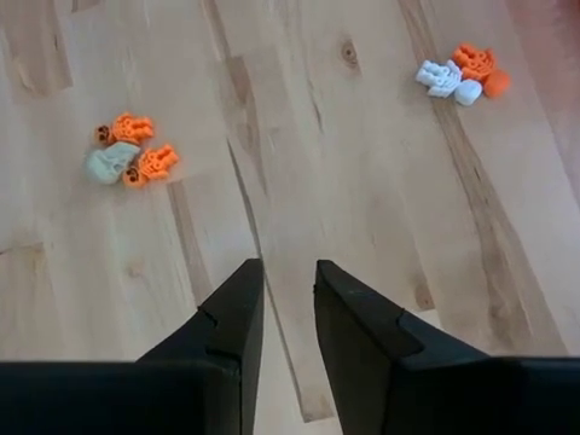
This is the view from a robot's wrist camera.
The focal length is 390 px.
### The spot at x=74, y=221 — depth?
Approximately 0.236m.

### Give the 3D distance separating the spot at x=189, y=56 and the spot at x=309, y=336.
Approximately 0.185m.

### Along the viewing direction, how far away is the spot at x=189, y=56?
Approximately 0.240m.

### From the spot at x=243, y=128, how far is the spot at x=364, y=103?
Approximately 0.072m.

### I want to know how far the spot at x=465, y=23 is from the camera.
Approximately 0.234m.

